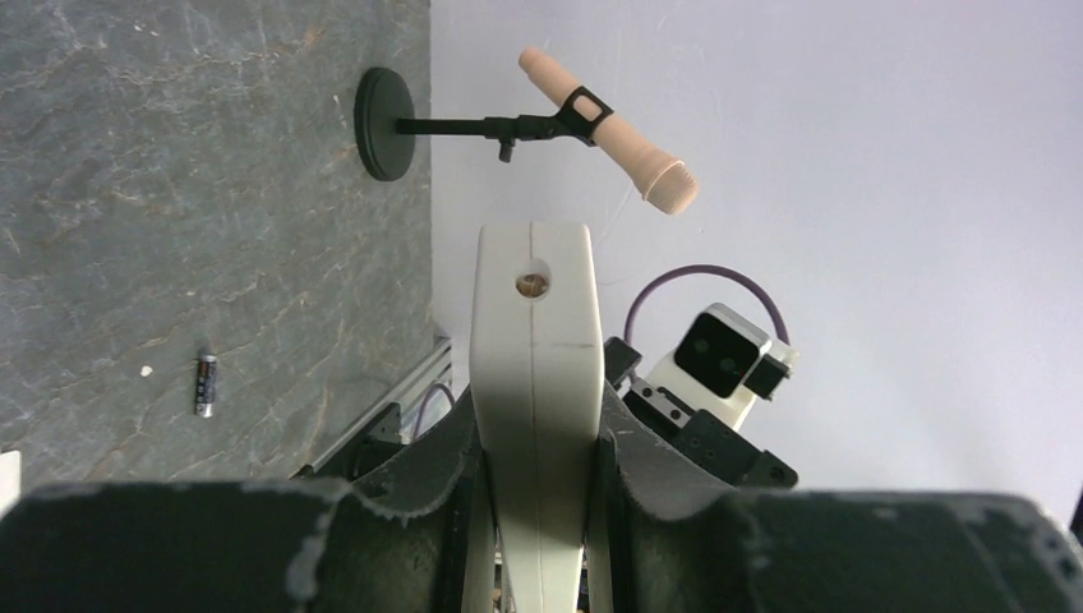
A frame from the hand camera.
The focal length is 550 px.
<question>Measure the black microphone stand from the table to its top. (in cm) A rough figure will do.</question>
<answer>20</answer>
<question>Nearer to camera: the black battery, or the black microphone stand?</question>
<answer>black battery</answer>
